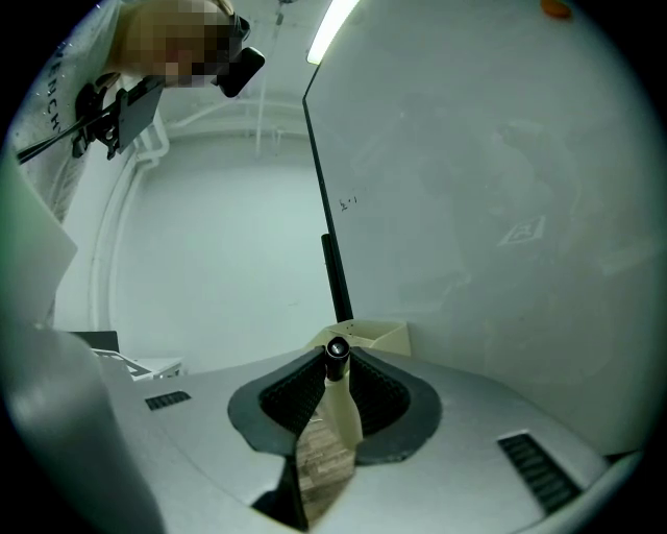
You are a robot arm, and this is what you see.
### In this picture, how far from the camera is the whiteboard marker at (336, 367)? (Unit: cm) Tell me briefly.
From the lens, the whiteboard marker at (336, 367) is about 10 centimeters away.

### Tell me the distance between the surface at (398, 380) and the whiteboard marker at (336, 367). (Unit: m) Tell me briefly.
The distance separating the surface at (398, 380) and the whiteboard marker at (336, 367) is roughly 0.05 meters.

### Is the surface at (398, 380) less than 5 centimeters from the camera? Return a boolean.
false

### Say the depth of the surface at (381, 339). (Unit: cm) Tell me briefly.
The surface at (381, 339) has a depth from the camera of 14 centimeters.

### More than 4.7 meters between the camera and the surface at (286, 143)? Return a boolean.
false

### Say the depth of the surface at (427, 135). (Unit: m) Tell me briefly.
The distance from the camera to the surface at (427, 135) is 0.12 meters.

